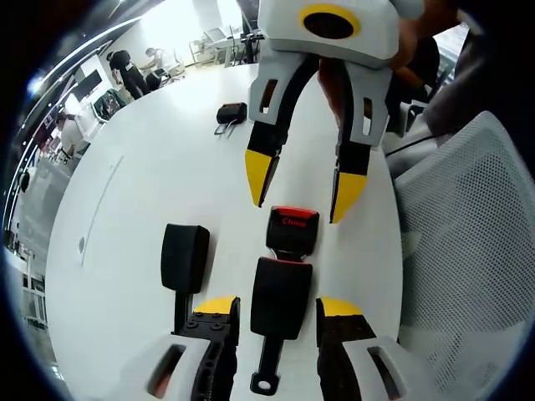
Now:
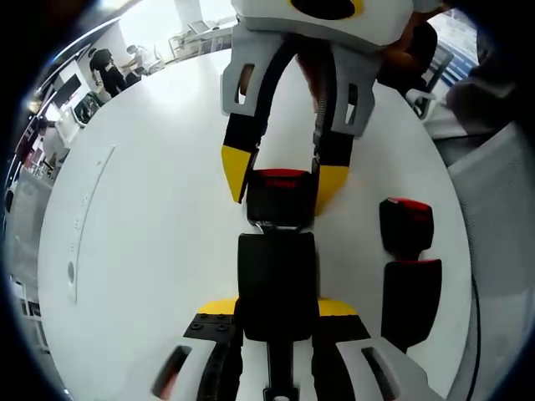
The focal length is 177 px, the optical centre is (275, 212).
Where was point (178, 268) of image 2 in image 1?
[145, 243]
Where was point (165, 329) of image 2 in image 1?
[131, 281]
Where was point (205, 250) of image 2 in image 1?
[160, 233]
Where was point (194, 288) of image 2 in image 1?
[150, 256]
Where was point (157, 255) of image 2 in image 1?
[136, 234]
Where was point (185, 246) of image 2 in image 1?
[151, 230]
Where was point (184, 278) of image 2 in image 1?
[147, 249]
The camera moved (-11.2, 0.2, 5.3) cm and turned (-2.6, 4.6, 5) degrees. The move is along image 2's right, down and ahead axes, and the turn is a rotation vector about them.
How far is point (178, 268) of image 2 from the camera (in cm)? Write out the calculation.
Same point in image 1: (145, 243)
Lens distortion: too large to triangulate
Depth by eye ≈ 13.6 cm
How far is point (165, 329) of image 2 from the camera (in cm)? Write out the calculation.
Same point in image 1: (131, 281)
Lens distortion: too large to triangulate
Depth by eye ≈ 11.3 cm
